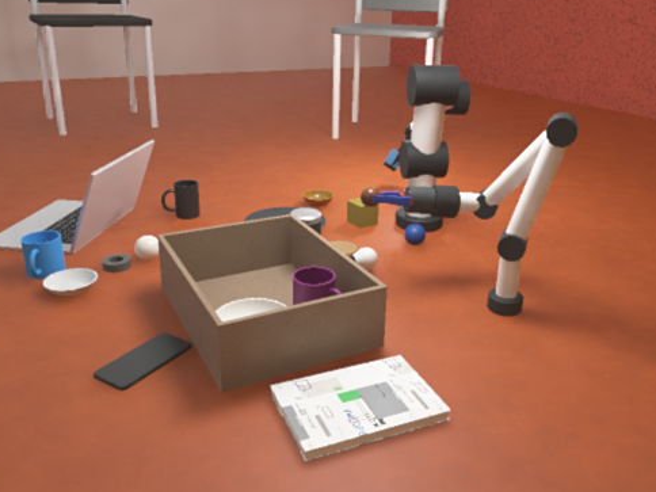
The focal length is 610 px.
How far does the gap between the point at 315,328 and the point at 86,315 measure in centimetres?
47.6

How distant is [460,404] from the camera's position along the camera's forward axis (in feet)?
3.128

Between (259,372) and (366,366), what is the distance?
0.573 ft

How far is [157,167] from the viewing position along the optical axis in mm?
2144

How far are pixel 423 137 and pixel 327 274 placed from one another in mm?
546

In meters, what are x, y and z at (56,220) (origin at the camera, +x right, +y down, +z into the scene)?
(-0.709, -0.068, 1.622)

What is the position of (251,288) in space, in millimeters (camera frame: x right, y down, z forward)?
(-161, 88, 1301)

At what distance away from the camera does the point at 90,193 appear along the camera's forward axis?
1386 millimetres

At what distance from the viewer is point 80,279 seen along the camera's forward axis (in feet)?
4.310

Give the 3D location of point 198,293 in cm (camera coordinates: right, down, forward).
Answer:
(-21.4, 7.8, 102.4)

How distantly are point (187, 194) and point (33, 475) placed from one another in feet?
3.086

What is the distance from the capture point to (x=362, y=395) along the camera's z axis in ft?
3.100

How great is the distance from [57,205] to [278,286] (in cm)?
79.8

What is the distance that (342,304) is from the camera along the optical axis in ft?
3.360

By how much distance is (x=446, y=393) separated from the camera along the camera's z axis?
3.210 feet

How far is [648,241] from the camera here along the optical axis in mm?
1584

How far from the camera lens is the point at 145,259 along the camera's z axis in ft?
4.635
